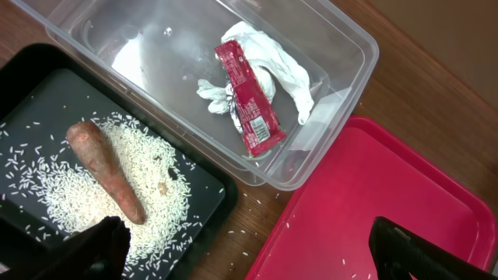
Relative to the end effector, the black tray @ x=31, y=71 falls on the left.
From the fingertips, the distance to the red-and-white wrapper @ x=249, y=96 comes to 21.7 centimetres.
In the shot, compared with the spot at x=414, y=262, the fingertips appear higher.
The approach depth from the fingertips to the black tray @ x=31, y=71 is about 21.0 centimetres.
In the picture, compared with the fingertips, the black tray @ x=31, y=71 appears higher.
